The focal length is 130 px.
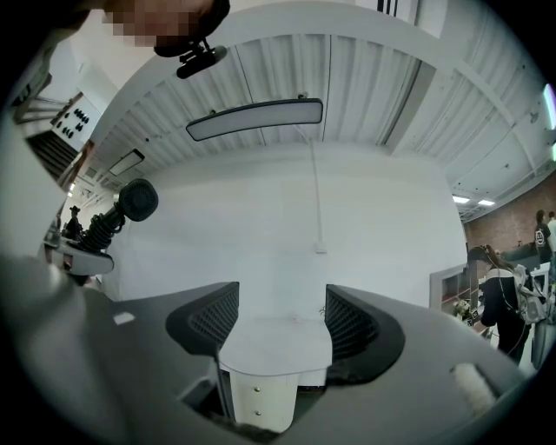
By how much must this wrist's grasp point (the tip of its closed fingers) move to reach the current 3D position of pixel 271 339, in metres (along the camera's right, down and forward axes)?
(-0.054, 0.727, 0.582)

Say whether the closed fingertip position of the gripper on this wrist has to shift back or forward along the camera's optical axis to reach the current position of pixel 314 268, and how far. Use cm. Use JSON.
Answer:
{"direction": "forward", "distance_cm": 89.0}

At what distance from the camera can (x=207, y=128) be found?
90.1 centimetres

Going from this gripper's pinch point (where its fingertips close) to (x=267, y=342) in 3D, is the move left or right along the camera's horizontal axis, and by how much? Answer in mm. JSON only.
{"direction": "left", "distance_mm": 81}

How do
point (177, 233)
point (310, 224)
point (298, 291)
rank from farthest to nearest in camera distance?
point (177, 233) → point (310, 224) → point (298, 291)

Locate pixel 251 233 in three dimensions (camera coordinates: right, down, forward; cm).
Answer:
(-26.3, 11.0, 115.6)

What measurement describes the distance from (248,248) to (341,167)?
4.125 ft

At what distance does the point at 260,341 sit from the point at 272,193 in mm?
1215

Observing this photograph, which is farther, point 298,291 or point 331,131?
point 331,131

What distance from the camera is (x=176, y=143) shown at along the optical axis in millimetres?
1369

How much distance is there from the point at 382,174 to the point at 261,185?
1.347 meters

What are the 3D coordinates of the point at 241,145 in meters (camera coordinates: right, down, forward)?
(-0.516, -0.985, 1.528)

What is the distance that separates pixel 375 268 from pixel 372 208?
0.556m

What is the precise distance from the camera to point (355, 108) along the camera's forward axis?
36.77 inches

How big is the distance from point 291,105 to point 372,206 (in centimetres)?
110.2

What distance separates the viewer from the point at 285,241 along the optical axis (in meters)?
1.097

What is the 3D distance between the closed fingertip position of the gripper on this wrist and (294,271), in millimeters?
974

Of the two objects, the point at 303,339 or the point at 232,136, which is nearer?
the point at 303,339

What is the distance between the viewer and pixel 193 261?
3.724ft

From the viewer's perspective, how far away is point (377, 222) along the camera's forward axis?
1.043m

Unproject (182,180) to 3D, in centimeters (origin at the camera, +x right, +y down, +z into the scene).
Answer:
(-138.5, -57.3, 153.9)

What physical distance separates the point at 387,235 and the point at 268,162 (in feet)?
4.630

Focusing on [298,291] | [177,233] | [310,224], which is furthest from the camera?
[177,233]

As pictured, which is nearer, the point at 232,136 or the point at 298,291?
the point at 298,291

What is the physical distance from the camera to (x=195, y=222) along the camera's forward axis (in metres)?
1.278

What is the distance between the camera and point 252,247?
3.653 feet

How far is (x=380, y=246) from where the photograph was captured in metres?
0.971
